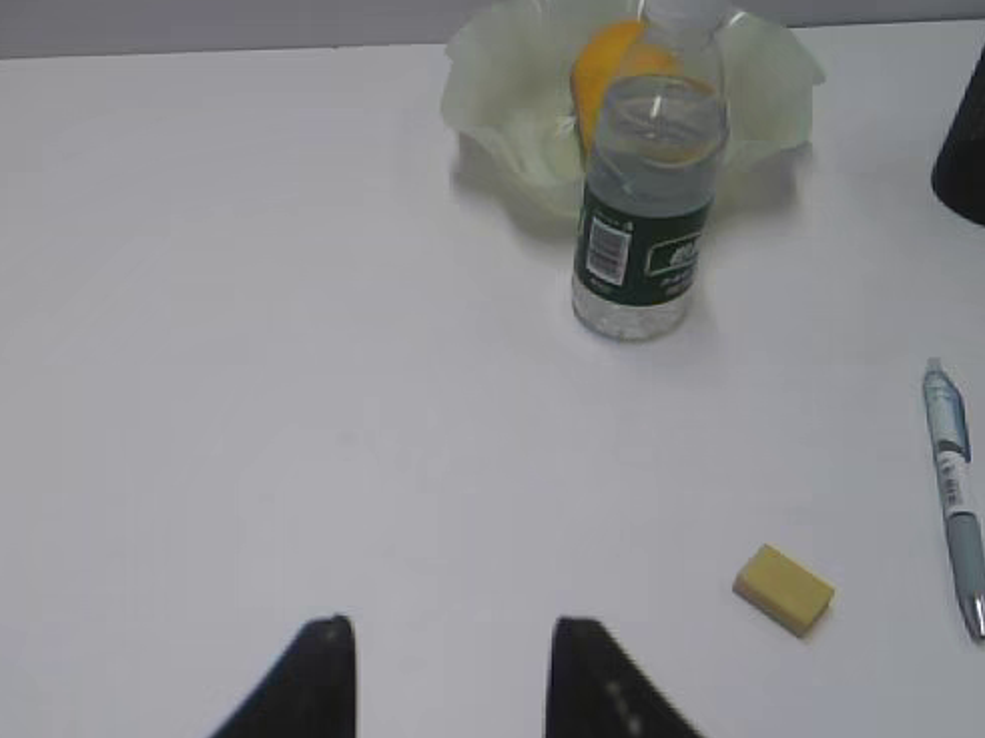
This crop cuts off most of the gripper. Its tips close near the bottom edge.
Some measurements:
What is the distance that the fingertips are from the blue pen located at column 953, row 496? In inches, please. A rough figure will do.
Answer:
Approximately 14 in.
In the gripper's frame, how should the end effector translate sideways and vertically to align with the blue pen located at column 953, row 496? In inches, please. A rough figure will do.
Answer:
Right 8 in, then down 4 in.
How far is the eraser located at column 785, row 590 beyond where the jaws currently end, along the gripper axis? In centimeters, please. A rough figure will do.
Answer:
Approximately 24 cm.
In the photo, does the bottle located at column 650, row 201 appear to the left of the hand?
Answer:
No.
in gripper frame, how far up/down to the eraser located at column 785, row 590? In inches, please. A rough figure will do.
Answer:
Down 5 in.
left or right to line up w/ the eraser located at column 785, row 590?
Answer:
Right.
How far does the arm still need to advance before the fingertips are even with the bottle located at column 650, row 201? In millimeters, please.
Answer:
Approximately 336 mm.
